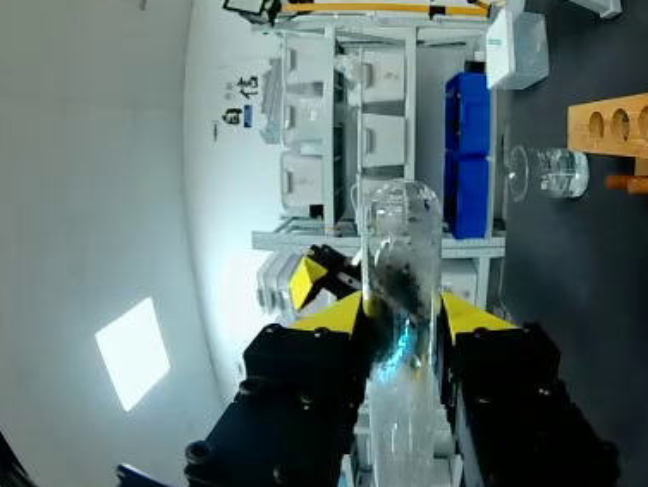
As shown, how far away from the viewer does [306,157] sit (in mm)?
1854

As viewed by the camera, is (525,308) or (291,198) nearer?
(525,308)

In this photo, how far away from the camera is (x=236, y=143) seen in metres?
2.487

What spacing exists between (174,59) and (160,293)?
5.510ft

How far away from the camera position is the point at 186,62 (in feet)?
7.918

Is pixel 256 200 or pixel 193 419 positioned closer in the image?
pixel 256 200

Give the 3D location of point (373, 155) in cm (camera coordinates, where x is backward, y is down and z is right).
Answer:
(-169.8, -42.1, 23.7)

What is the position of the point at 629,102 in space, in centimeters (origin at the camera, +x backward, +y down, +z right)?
(-13.3, -6.9, 16.4)

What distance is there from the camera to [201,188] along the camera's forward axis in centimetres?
265.8

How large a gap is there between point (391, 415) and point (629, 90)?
329 mm

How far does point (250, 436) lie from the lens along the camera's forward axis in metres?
0.103

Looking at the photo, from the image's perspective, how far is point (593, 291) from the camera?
0.316 m

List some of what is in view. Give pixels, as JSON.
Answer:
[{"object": "glass beaker", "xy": [545, 171]}]

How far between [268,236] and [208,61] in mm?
1432

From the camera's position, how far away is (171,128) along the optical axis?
2.417 m

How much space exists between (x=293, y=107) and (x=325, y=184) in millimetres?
445

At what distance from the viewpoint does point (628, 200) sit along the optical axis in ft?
0.802

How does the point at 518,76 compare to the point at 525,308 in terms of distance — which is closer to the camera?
the point at 518,76
